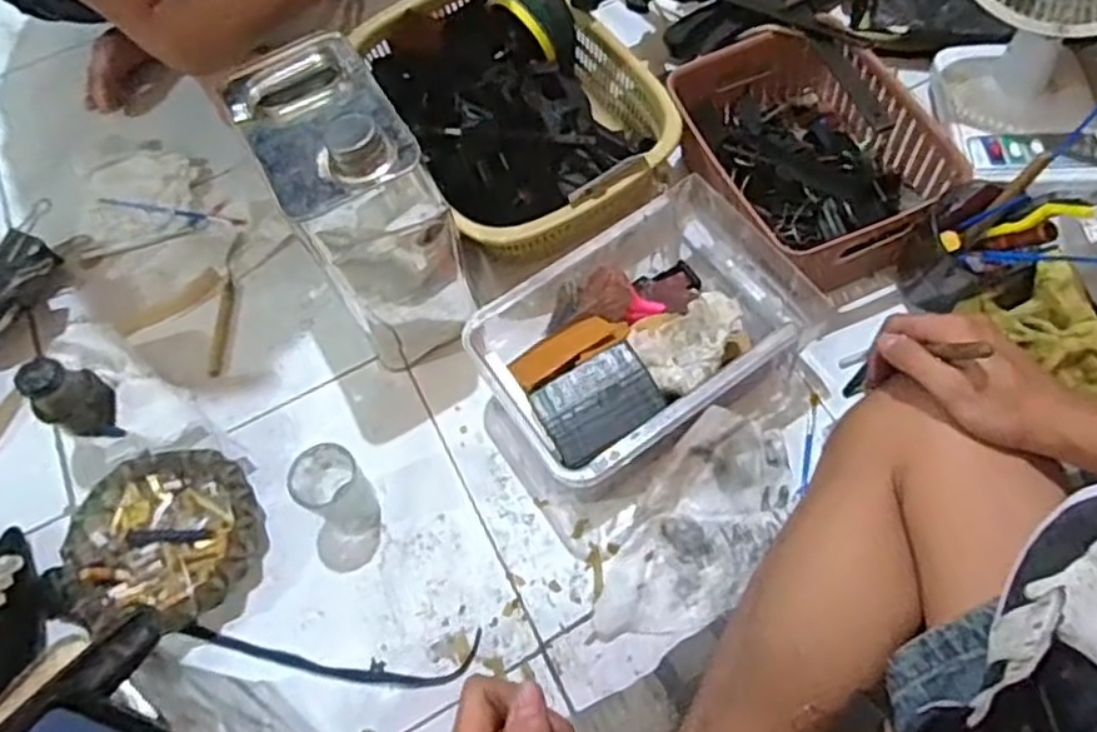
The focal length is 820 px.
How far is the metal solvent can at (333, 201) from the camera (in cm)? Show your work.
Opposite edges: (276, 50), (446, 345)
Physical span ~ 28.5 cm
Span in pixels = sqrt((446 - 276)**2 + (345 - 50)**2) = 340 px
Depth = focal length * physical span / span in pixels = 820 * 28.5 / 340 = 68.7 cm
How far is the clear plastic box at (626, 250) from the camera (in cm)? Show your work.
Opposite edges: (514, 425), (769, 240)
Physical span ~ 26.8 cm
Span in pixels = sqrt((769 - 514)**2 + (425 - 240)**2) = 315 px
Depth = focal length * physical span / span in pixels = 820 * 26.8 / 315 = 69.8 cm
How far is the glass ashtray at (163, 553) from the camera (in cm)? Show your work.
Opposite edges: (61, 546), (268, 546)
Physical span ~ 16.6 cm
Span in pixels = 268 - 61 = 207 px
Depth = focal length * physical span / span in pixels = 820 * 16.6 / 207 = 65.8 cm
